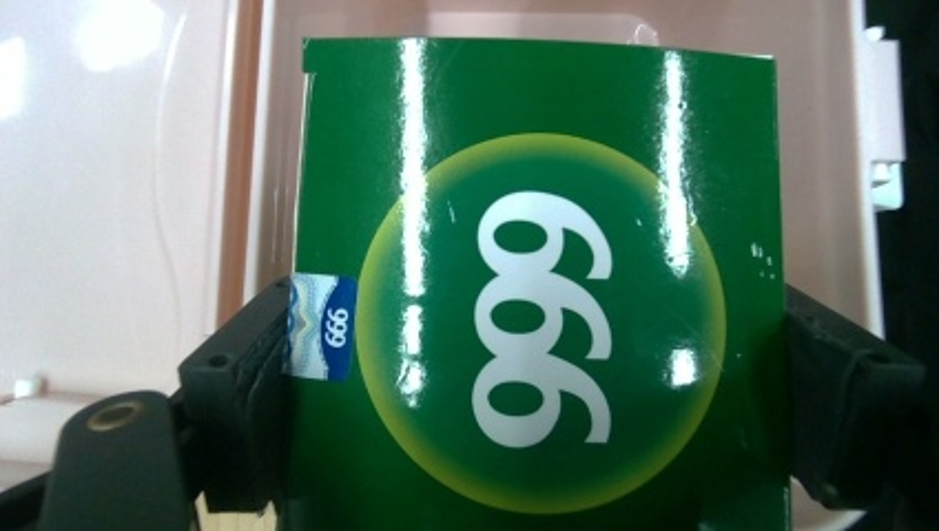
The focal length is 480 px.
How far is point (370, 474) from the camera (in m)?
0.073
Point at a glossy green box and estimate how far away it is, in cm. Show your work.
Pixel: (532, 288)
Opposite edges: (359, 284), (782, 284)
Size in pixels = 782 - 359 = 423 px
Real size ≈ 6.5 cm
Distance = focal length · real size / size in pixels = 480 · 6.5 / 423 = 7.4 cm
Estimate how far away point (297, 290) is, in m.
0.075
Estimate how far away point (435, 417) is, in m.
0.073
